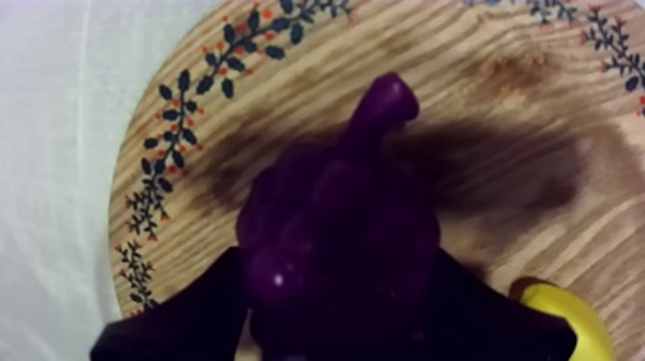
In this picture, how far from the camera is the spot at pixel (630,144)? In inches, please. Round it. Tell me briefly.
Around 4 inches.
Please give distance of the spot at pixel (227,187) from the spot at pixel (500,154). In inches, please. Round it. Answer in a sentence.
It's about 4 inches.
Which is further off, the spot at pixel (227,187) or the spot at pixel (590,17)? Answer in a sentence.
The more distant is the spot at pixel (227,187).
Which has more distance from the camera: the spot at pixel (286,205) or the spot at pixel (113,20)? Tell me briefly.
The spot at pixel (113,20).
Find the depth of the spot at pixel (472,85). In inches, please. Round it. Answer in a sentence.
It's 5 inches away.
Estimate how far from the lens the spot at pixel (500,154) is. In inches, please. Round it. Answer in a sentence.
It's about 5 inches away.
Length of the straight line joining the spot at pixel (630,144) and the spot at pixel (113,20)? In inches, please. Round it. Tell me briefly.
~10 inches
